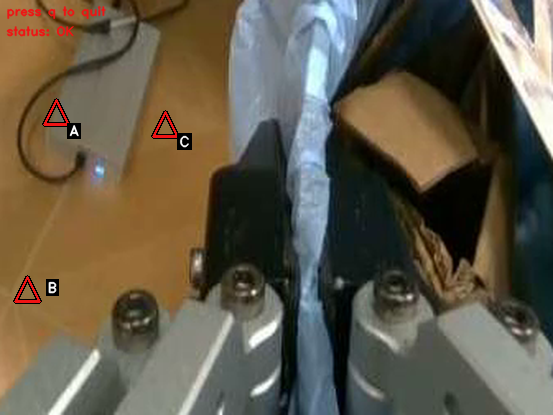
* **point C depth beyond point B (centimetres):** 21
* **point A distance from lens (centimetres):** 88
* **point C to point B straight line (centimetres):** 34
